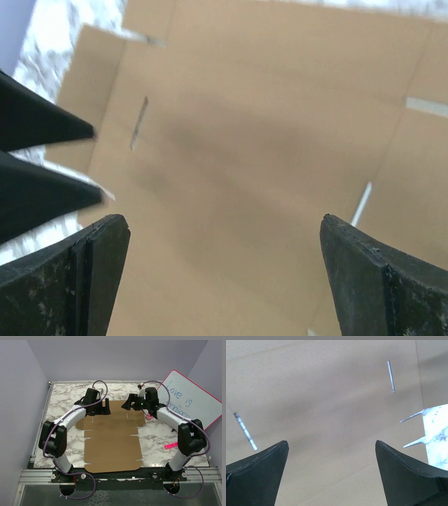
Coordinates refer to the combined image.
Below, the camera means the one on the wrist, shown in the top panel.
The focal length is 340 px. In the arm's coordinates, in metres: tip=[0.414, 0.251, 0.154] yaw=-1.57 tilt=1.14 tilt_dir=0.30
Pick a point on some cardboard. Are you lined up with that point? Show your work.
Cardboard: at (277, 136)
Where the gripper would land if it went straight down: (326, 228)
Gap right in the picture: about -0.037 m
Gap up in the picture: about 0.078 m
Picture right, in the arm's axes = (cos(yaw), sin(yaw)) = (cos(-1.57), sin(-1.57)) = (0.001, -1.000)
Picture up, in the arm's axes = (-sin(yaw), cos(yaw)) = (1.000, 0.001)
Move = gap right * picture right + gap up * picture up = -0.037 * (0.001, -1.000) + 0.078 * (1.000, 0.001) = (0.078, 0.037) m
New position = tip + move = (0.414, 0.251) + (0.078, 0.037) = (0.492, 0.288) m
Distance to move = sqrt(0.078^2 + 0.037^2) = 0.086 m
Lined up (within 0.02 m)? 0.086 >= 0.02, so no
